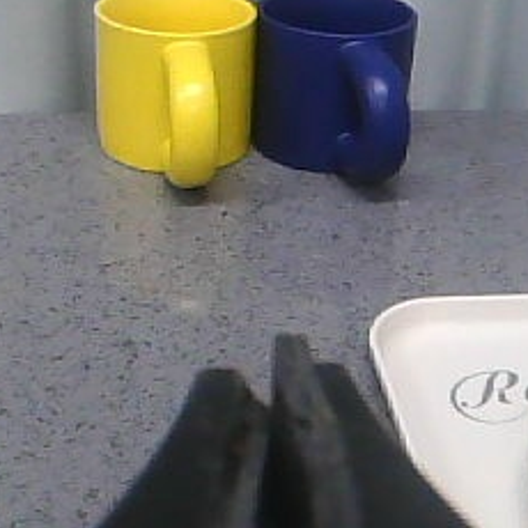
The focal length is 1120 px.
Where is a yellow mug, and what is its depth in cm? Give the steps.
Position in the image: (175, 42)
Edges: (98, 81), (251, 90)
Size in pixels = sqrt((251 - 98)**2 + (90 - 81)**2) = 153 px
True size ~ 8.4 cm
Depth = focal length * true size / size in pixels = 1120 * 8.4 / 153 = 61.5 cm
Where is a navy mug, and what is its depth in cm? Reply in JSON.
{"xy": [334, 47], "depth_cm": 58.0}
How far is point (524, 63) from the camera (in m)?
0.71
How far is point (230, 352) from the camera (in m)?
0.46
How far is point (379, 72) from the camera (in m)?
0.56
